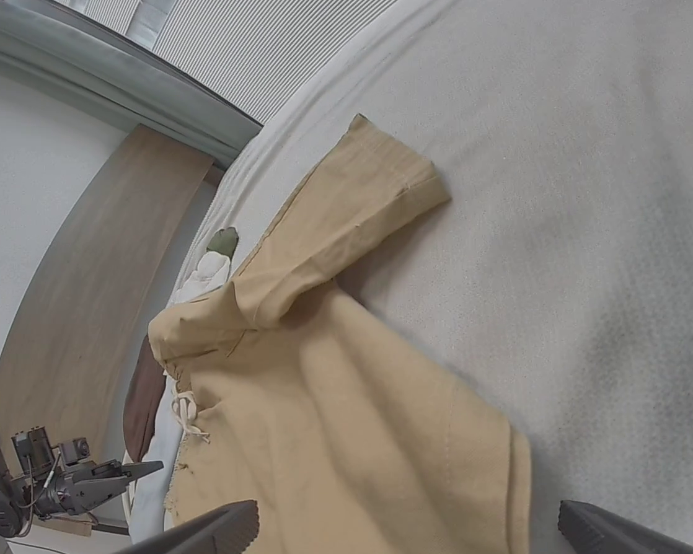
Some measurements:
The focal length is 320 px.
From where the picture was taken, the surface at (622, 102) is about 0.114 metres away.
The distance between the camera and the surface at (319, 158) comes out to 0.429 metres.
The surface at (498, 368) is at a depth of 0.108 metres.
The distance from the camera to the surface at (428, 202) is 0.182 metres.
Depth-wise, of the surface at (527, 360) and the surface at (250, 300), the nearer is the surface at (527, 360).
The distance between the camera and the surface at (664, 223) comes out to 0.079 metres.
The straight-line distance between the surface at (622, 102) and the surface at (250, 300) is 0.242 metres.
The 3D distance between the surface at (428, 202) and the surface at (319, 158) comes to 0.284 metres.
